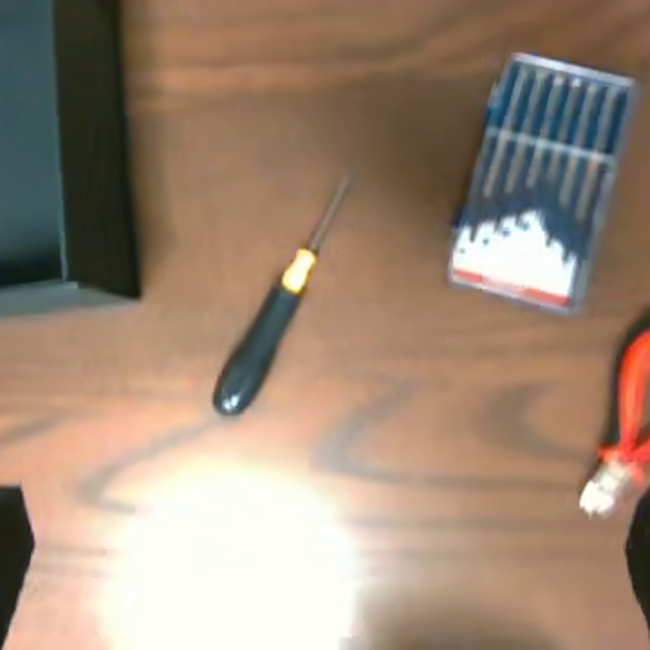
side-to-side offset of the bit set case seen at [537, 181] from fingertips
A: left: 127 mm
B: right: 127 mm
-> B
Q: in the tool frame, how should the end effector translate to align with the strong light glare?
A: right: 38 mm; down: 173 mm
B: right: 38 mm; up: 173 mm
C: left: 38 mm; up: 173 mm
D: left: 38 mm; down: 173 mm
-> D
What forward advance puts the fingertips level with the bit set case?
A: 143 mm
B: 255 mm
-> B
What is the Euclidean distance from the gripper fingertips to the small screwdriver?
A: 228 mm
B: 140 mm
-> A
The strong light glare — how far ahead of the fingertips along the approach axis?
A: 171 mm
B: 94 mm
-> A
